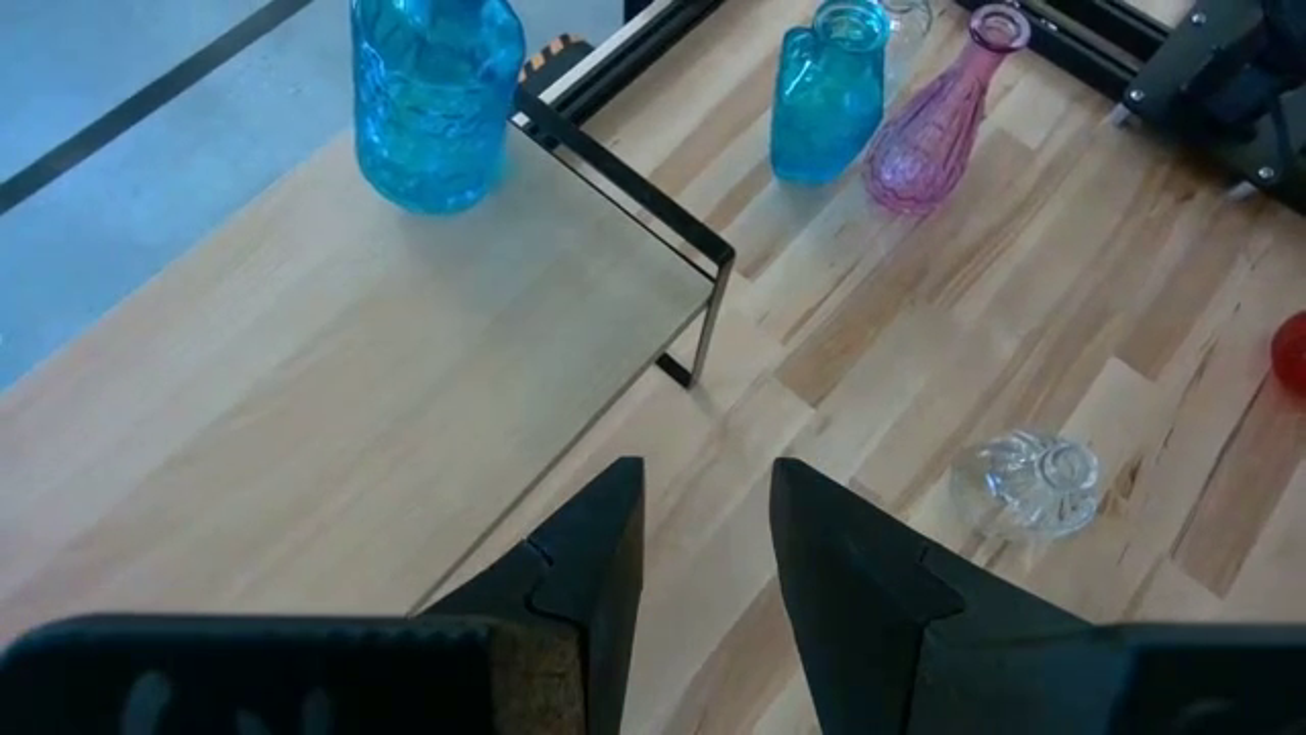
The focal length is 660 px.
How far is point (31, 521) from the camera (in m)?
0.264
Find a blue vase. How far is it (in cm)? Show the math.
Location: (437, 47)
Edge pixels: (356, 106), (511, 106)
Size in pixels = 511 - 356 = 155 px
Physical size ≈ 6.4 cm
Depth = focal length × physical size / size in pixels = 660 × 6.4 / 155 = 27.3 cm
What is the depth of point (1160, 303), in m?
0.478
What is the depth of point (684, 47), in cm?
54.4
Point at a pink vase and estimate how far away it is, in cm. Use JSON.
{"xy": [919, 156], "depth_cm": 45.4}
